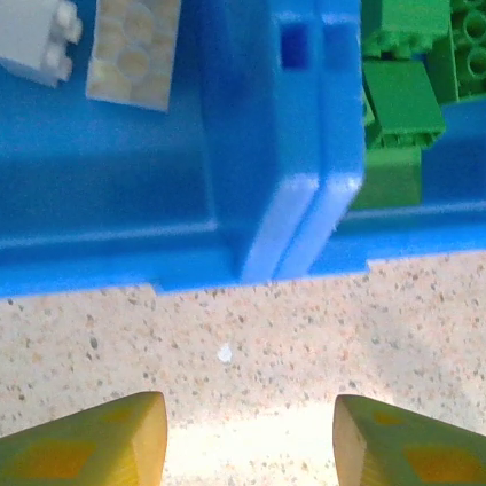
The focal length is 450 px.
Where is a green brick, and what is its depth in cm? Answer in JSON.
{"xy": [407, 119], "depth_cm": 19.3}
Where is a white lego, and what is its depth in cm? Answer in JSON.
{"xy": [34, 20], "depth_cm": 15.7}
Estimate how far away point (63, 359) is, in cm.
20.9
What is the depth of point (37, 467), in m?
0.067
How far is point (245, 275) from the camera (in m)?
0.154
